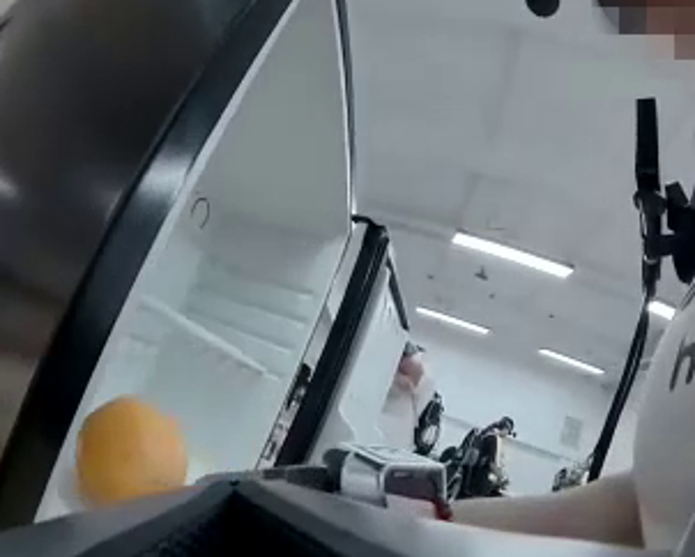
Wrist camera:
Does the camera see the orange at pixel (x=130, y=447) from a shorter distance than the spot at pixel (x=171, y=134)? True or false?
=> False
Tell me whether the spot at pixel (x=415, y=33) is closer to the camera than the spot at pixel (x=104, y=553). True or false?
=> False
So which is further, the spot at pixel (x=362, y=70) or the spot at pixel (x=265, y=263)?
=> The spot at pixel (x=362, y=70)
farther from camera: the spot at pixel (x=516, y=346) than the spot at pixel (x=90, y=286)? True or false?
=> True
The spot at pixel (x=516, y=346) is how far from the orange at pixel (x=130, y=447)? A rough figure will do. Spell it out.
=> Six thousand nine hundred seventeen millimetres
